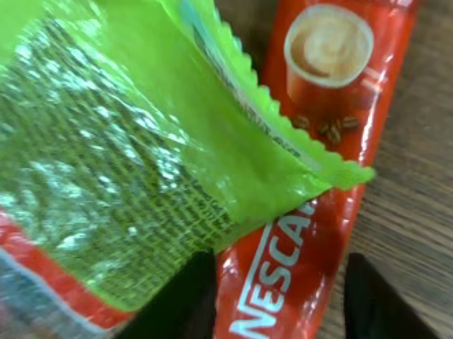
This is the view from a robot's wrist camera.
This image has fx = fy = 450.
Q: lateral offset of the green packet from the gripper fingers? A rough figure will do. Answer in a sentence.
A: The left/right gap between the gripper fingers and the green packet measures 4 cm to the left.
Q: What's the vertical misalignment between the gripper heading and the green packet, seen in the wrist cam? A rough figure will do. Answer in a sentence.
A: On the wrist cam picture, the green packet is away from where the fingers aim, vertically, by 2 cm up.
